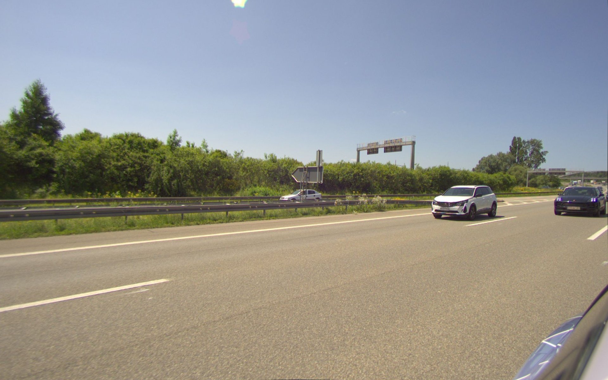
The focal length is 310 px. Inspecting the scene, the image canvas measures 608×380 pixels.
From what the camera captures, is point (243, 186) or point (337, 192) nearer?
point (243, 186)

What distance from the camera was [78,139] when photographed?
3092 centimetres

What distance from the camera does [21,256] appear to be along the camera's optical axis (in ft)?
21.8

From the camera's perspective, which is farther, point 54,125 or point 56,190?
point 54,125

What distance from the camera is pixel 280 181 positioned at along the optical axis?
39.8 metres

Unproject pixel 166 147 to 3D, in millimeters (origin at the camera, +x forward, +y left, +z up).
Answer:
(35643, 15167, 4264)

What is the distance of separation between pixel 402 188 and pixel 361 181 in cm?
905

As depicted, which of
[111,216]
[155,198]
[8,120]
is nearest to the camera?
[111,216]

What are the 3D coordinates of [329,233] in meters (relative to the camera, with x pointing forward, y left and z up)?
(10.07, -0.95, -1.46)

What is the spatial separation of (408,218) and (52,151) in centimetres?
3042

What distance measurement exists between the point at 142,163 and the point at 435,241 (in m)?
28.6

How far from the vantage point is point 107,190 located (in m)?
28.3

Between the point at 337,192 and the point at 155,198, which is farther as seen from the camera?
the point at 337,192

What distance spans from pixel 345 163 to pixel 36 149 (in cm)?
3453

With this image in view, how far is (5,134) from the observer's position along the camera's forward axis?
26703mm

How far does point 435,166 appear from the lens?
52.2 m

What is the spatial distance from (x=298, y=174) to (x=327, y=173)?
63.9 ft

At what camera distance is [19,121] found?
28296mm

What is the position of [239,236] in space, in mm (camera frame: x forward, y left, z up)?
(9445, 1826, -1458)

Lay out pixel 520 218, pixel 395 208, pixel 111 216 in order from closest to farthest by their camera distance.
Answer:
pixel 111 216 < pixel 520 218 < pixel 395 208

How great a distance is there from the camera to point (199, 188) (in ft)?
110

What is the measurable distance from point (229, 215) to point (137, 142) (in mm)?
22416

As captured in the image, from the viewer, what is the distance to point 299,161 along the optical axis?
43.1 metres
